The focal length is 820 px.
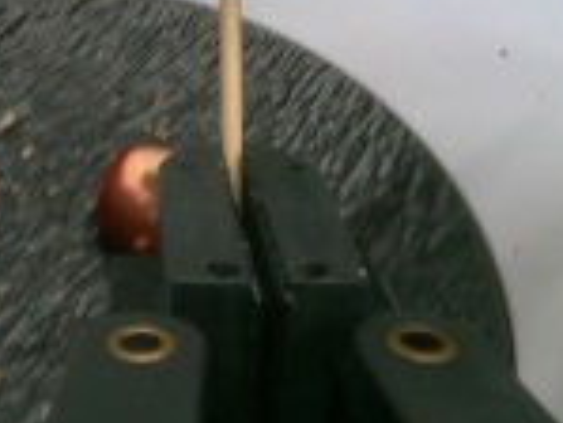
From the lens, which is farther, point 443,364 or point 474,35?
point 474,35

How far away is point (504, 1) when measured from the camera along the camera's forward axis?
38.0 cm

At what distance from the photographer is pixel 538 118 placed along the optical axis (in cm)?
32.6

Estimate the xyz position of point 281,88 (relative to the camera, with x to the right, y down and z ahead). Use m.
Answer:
(-0.001, -0.040, 0.267)

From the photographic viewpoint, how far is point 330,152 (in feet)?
0.838

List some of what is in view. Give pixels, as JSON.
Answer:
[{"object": "skewer", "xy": [232, 84]}]

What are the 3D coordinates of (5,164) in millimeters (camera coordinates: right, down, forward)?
(-77, -13, 221)

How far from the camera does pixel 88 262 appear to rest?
0.210 m

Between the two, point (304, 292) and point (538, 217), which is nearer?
point (304, 292)

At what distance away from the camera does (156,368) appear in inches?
2.64

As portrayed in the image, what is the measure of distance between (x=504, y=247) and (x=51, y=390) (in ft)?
0.504

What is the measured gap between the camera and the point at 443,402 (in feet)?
0.212

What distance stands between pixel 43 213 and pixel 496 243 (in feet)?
0.470

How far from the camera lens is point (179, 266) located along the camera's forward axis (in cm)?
7.8

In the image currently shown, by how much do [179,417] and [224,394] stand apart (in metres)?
0.017

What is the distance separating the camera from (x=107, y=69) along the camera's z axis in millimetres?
255

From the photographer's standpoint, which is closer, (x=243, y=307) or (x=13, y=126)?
(x=243, y=307)

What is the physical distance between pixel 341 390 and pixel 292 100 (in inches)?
7.77
